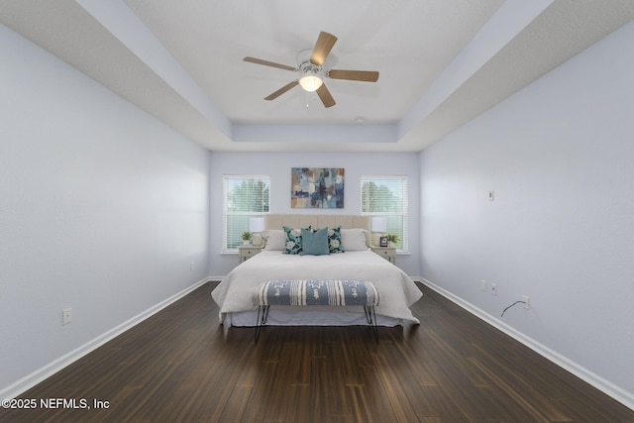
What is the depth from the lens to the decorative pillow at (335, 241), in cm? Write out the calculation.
Edges: (333, 227), (336, 253)
True size across the view ≈ 38.1 cm
Apparent size = √((336 - 333)² + (253 - 227)²) = 26 px
Focal length ≈ 280 px
Depth = focal length · true size / apparent size = 280 · 38.1 / 26 = 410.3 cm
